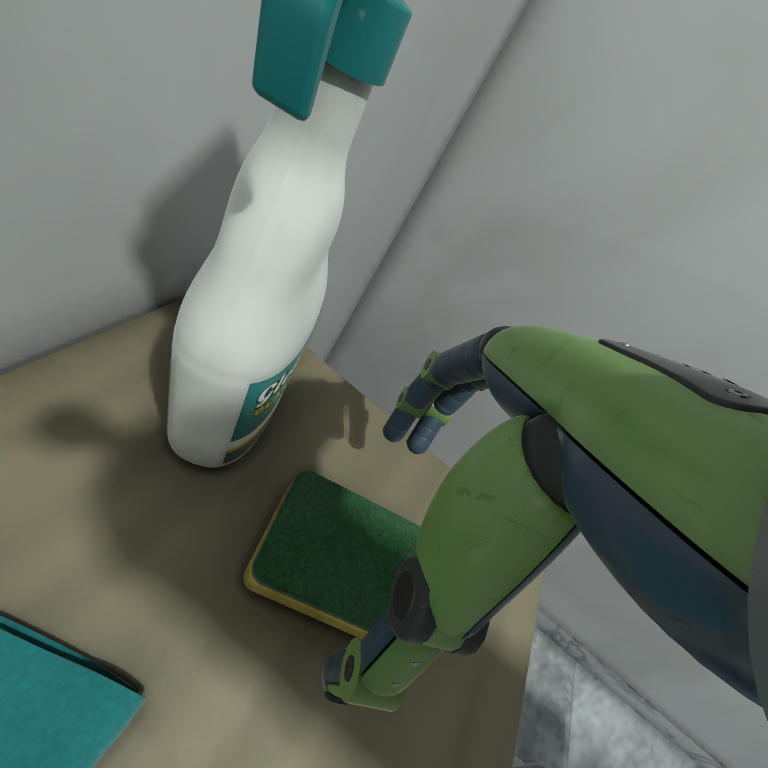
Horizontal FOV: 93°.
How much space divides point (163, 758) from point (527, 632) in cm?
22.7

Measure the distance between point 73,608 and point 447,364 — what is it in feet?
0.666

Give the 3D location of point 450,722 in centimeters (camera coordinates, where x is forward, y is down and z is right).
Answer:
(20.7, 19.5, 3.8)

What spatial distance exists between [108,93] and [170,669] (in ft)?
0.852

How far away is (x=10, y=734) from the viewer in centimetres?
13.1

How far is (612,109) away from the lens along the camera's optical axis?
45.5 centimetres

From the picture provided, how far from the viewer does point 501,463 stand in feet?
0.254

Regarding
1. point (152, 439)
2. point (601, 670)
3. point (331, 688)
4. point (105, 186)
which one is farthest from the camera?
point (601, 670)

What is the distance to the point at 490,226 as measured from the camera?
1.950ft

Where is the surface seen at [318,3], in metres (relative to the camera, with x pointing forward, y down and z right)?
(0.069, -0.073, -0.013)

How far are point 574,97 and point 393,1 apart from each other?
523 millimetres

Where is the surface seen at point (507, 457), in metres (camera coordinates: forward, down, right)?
(0.077, 0.016, 0.027)

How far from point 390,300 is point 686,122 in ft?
1.642

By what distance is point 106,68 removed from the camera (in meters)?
0.149

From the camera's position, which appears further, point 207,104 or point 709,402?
point 207,104

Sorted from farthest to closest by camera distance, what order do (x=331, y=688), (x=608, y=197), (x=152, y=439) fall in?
(x=608, y=197) → (x=152, y=439) → (x=331, y=688)

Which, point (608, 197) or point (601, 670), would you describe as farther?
point (601, 670)

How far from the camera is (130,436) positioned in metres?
0.214

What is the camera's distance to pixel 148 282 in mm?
250

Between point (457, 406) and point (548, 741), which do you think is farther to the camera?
point (548, 741)

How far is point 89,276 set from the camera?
209 millimetres

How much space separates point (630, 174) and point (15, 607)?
0.698 metres

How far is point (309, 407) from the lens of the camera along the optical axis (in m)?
0.283
